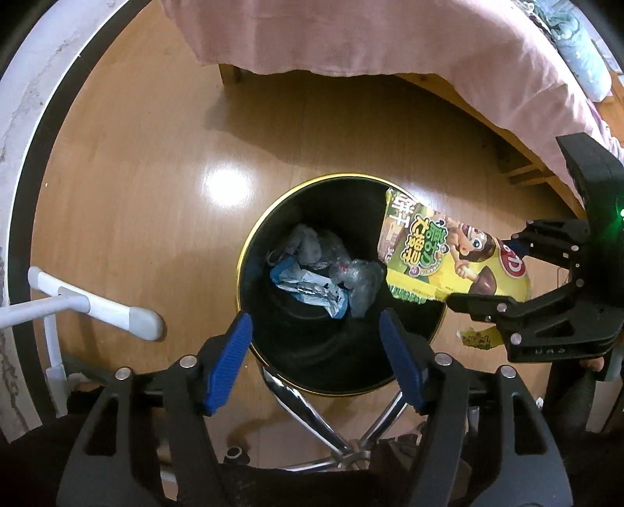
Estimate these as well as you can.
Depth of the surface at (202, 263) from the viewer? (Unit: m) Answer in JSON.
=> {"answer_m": 0.45}
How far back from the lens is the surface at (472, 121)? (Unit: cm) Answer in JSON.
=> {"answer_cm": 61}
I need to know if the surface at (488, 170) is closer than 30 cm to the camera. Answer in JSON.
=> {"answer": false}
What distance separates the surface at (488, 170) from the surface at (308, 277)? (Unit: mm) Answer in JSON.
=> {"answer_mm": 709}
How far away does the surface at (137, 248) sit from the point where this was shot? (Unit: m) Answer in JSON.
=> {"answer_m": 0.42}
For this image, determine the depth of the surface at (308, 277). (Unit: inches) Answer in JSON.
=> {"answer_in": 17}
